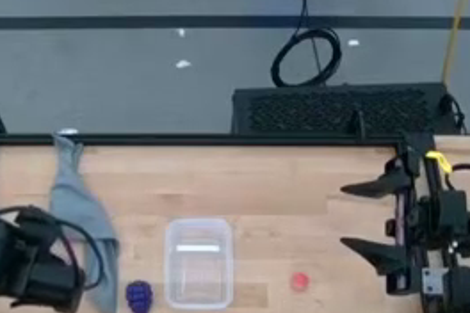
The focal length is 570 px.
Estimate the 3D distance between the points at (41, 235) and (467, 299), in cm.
66.2
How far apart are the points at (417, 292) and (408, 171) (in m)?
0.15
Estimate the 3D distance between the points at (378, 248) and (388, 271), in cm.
3.5
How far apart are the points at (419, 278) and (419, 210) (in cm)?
8.9
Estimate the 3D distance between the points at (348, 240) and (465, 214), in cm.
13.2
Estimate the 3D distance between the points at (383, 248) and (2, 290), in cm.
45.5
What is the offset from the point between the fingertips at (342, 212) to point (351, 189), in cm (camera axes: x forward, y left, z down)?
0.5, -1.2, -2.9
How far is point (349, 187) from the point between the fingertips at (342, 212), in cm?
3.3
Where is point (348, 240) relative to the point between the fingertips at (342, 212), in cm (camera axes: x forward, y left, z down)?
-1.4, -0.3, 3.5
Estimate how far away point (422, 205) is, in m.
0.70
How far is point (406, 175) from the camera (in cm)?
71.1
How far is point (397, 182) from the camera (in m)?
0.70
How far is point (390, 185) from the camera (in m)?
0.70
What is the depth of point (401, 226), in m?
0.71
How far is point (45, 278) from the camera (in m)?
0.69
